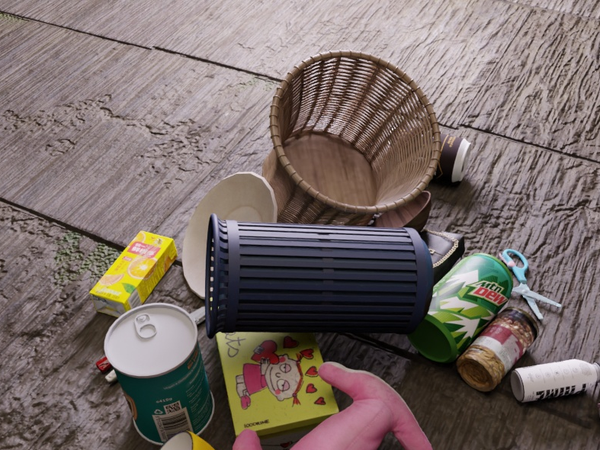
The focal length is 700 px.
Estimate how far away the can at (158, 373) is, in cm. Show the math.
Opposite edges: (141, 305), (179, 432)
Actual span ~ 15.3 cm
Span in the image = sqrt((179 - 141)**2 + (432 - 305)**2) = 133 px
Depth = focal length * actual span / span in the image = 700 * 15.3 / 133 = 80.5 cm
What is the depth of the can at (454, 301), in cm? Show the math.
Opposite edges: (501, 260), (418, 352)
Actual span ~ 16.0 cm
Span in the image = sqrt((501 - 418)**2 + (352 - 260)**2) = 124 px
Depth = focal length * actual span / span in the image = 700 * 16.0 / 124 = 90.3 cm
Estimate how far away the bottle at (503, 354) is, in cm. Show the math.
Opposite edges: (530, 313), (466, 383)
Actual span ~ 11.9 cm
Span in the image = sqrt((530 - 466)**2 + (383 - 313)**2) = 95 px
Depth = focal length * actual span / span in the image = 700 * 11.9 / 95 = 87.7 cm
